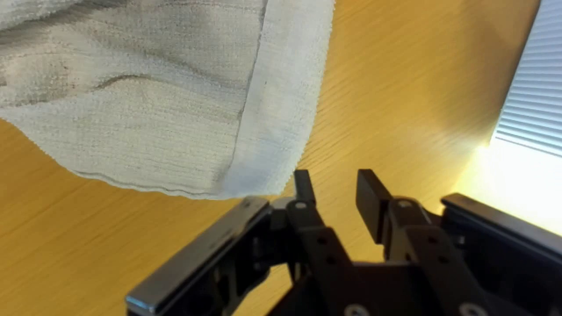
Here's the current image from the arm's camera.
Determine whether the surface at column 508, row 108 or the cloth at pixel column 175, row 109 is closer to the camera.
the cloth at pixel column 175, row 109
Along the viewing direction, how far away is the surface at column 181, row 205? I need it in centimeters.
roughly 29.7 cm
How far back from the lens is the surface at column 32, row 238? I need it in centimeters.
roughly 28.3 cm
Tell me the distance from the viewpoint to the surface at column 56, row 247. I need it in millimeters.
roughly 289 mm
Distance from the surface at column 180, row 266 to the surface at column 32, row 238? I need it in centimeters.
roughly 27.1 cm
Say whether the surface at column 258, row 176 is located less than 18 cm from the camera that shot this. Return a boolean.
false
